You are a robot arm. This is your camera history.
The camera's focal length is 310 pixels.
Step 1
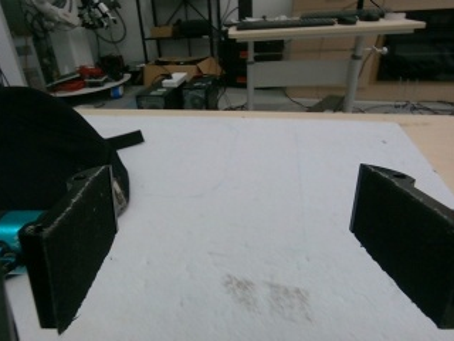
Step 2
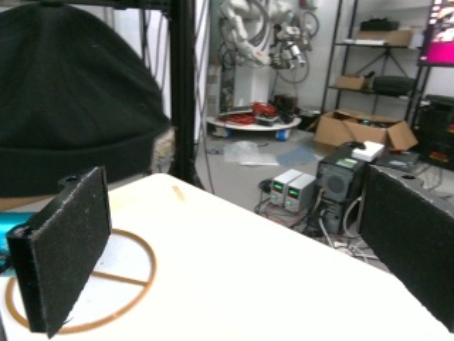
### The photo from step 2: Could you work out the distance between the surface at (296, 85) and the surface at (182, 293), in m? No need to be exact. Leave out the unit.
3.4

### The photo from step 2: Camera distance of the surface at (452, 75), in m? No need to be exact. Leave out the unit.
2.6

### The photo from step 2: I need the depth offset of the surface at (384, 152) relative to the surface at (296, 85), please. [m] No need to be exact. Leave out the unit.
-1.7

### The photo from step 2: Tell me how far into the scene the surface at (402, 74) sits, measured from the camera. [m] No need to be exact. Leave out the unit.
2.9

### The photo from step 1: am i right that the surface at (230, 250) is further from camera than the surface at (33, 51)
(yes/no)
No

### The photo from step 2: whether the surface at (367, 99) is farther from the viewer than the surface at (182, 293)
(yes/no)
Yes

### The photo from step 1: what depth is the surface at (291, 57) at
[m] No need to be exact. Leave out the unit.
2.5

